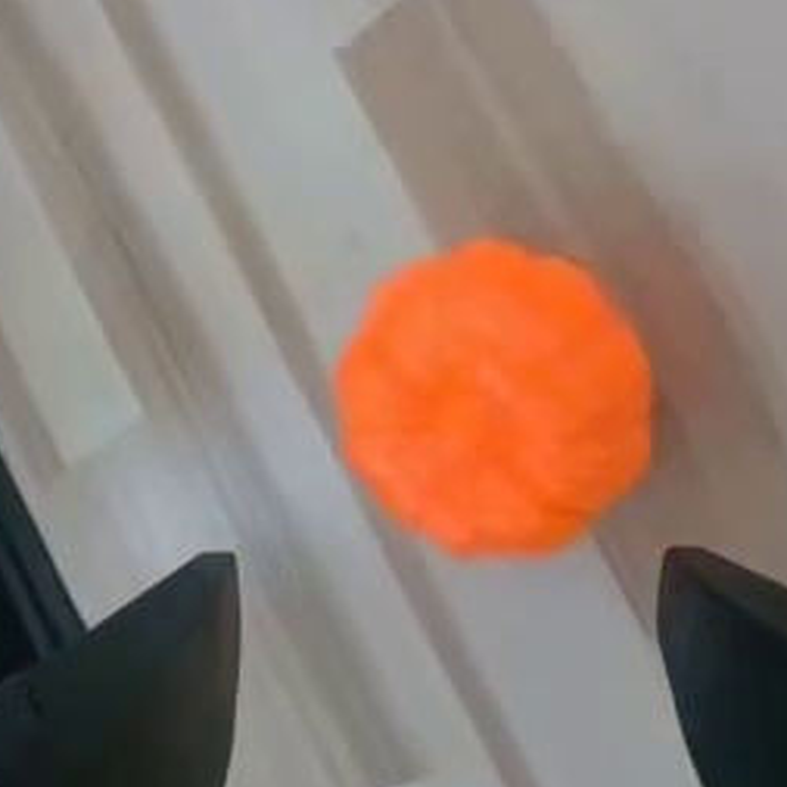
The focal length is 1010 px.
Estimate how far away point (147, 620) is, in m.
0.086
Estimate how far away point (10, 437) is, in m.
0.268
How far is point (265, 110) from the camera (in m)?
0.207
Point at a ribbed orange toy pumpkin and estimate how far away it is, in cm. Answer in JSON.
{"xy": [493, 365], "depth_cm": 15.4}
